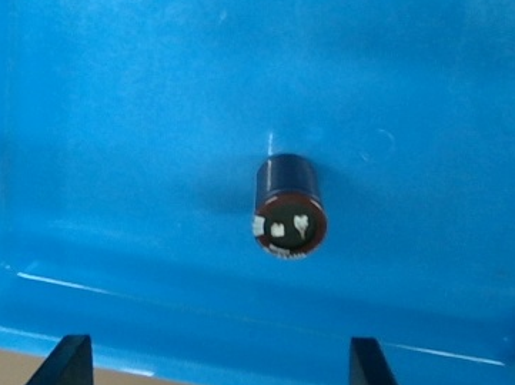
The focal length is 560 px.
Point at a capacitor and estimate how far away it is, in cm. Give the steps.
Location: (288, 220)
Endpoints: (256, 206), (321, 206)
Size in the image = 321 - 256 = 65 px
Real size: about 2.6 cm
Distance = focal length * real size / size in the image = 560 * 2.6 / 65 = 22.4 cm
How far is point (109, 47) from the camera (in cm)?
24.5
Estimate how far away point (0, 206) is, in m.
0.272
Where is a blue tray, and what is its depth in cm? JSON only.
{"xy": [447, 12], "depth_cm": 23.6}
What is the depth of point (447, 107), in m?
0.251
